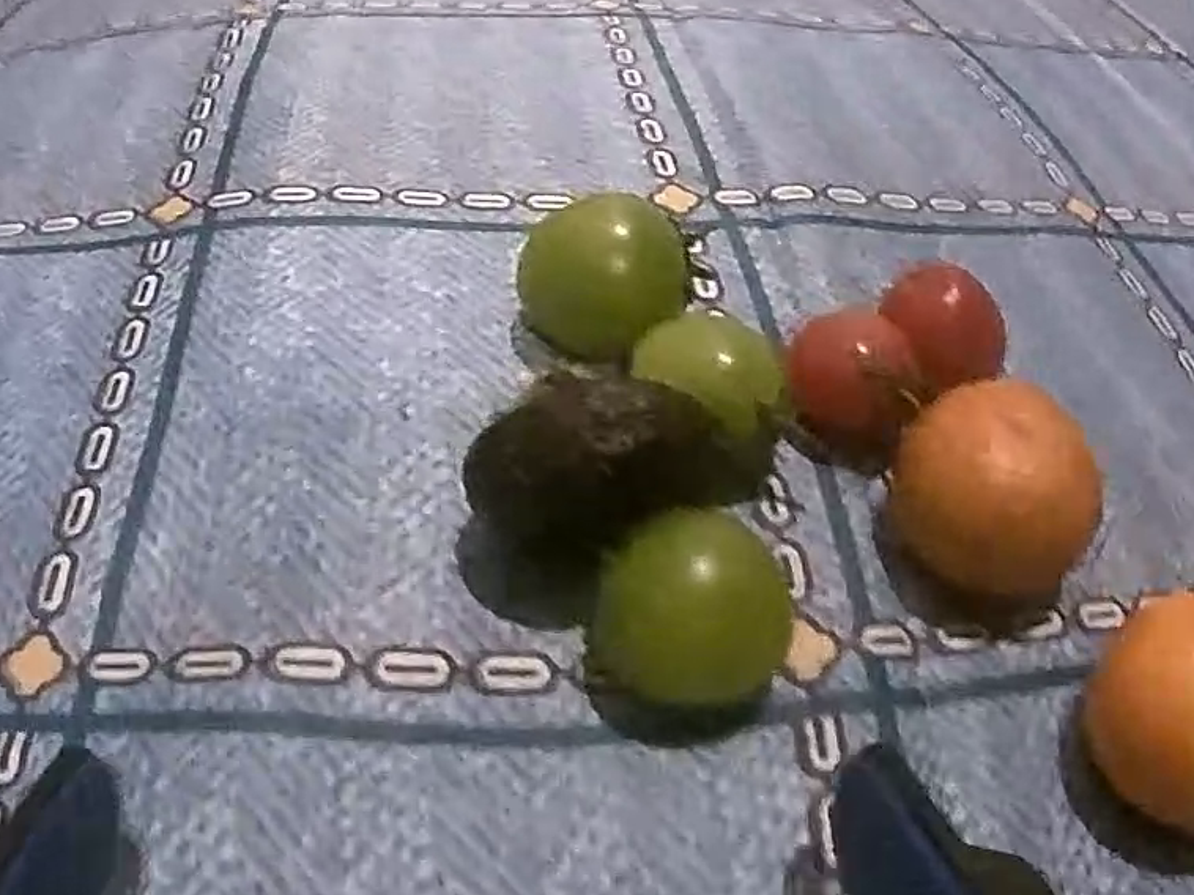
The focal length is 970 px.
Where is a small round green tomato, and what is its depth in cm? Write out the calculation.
Location: (693, 618)
Opposite edges: (676, 706), (714, 511)
Apparent size = sqrt((714 - 676)**2 + (706 - 511)**2) = 199 px
Physical size ~ 2.9 cm
Distance from the camera = focal length * physical size / apparent size = 970 * 2.9 / 199 = 14.1 cm
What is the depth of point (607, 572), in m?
0.141
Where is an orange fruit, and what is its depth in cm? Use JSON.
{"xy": [1191, 703], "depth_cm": 11.1}
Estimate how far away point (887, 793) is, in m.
0.095
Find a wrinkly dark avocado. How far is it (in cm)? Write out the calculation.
Location: (588, 454)
Opposite edges: (470, 502), (709, 412)
Apparent size = sqrt((709 - 470)**2 + (502 - 412)**2) = 255 px
Physical size ~ 3.9 cm
Distance from the camera = focal length * physical size / apparent size = 970 * 3.9 / 255 = 14.8 cm
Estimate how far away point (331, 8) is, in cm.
31.4
